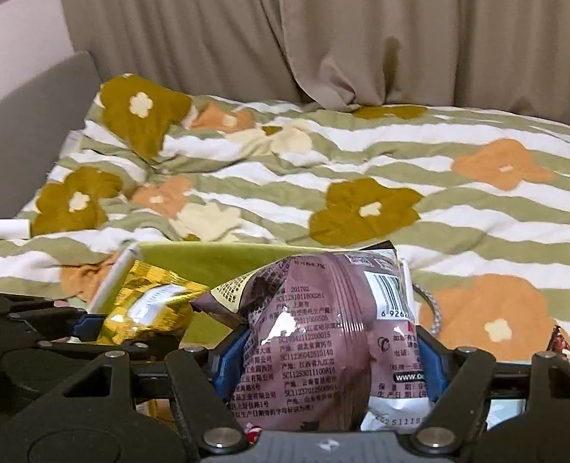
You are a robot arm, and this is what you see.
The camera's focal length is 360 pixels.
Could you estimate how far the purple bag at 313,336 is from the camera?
about 0.113m
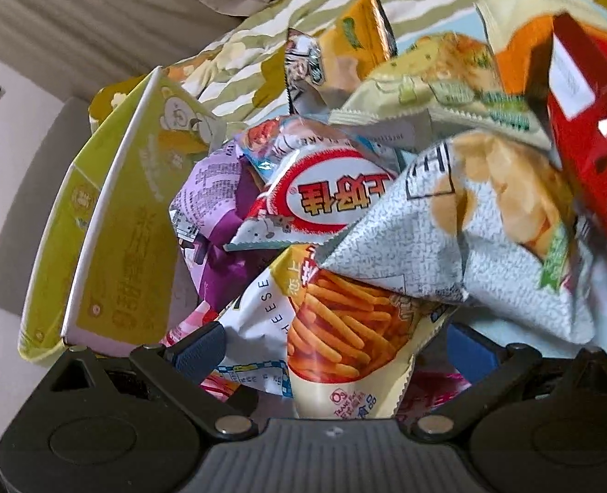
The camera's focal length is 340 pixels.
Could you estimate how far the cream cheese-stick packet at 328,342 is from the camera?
about 0.115m
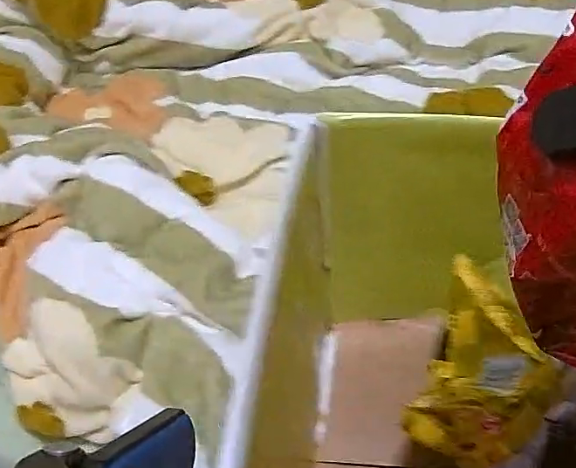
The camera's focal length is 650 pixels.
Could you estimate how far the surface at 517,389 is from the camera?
about 0.262m
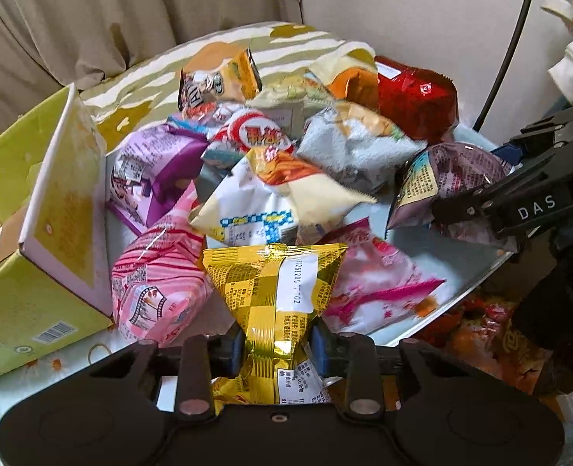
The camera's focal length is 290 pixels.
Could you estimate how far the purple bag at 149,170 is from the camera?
about 0.215m
